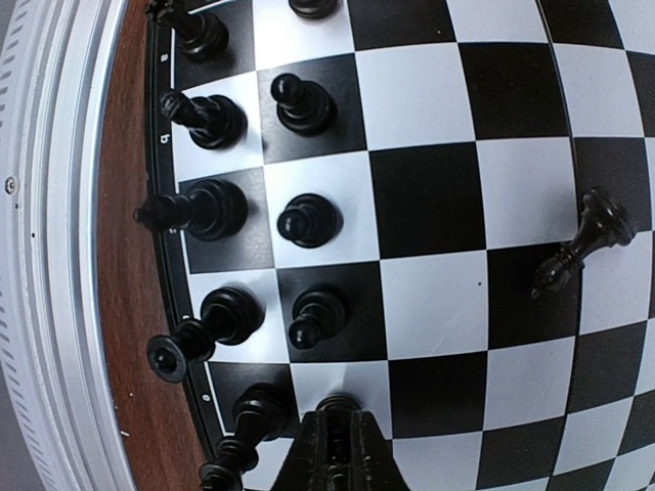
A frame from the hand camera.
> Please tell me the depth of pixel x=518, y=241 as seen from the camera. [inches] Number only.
3.6
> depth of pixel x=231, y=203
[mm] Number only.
99
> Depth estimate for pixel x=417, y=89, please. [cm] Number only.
9.2
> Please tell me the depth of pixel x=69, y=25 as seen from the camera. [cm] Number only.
12.8
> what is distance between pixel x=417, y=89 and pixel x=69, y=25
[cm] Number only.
19.2
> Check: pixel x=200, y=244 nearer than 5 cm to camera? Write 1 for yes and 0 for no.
0
